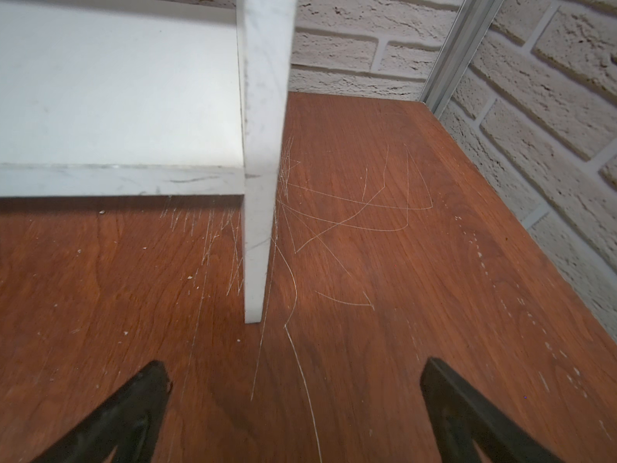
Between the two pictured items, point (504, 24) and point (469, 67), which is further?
point (469, 67)

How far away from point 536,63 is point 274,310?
392 millimetres

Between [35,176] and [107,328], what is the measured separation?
118 mm

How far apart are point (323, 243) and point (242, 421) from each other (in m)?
0.127

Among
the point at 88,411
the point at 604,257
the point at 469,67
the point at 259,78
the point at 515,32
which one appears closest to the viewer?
the point at 259,78

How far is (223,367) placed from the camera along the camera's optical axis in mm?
152

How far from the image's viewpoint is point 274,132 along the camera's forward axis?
2.80 inches

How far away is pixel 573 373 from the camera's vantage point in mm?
192

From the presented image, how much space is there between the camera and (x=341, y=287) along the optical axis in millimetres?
198

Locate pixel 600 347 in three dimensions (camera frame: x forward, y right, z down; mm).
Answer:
(209, 225, 83)

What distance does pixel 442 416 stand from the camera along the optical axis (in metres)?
0.087

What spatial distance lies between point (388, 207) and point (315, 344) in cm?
14.9

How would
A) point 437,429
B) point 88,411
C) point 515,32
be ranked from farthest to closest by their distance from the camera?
1. point 515,32
2. point 88,411
3. point 437,429

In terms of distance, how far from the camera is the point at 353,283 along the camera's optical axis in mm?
203

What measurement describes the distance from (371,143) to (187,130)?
0.278m

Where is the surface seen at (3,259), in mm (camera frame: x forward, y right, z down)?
(164, -202, 18)

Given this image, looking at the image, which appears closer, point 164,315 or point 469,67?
point 164,315

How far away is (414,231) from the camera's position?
0.248 m

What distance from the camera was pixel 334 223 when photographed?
23.5cm

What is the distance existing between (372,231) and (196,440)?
0.609 feet

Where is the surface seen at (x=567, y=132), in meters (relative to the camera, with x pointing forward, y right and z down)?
(0.281, 0.271, -0.096)

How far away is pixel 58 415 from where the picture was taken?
0.126 metres

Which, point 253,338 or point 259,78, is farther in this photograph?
point 253,338
